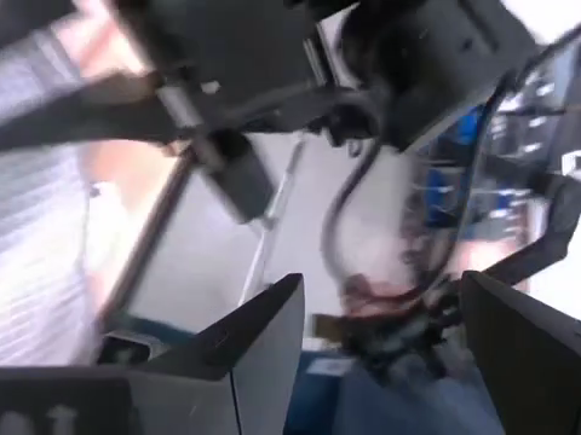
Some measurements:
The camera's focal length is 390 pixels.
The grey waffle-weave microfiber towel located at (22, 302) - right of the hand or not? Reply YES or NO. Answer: NO
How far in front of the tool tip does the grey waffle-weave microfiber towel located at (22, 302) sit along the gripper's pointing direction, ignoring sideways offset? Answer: 9.2 cm along the approach axis.
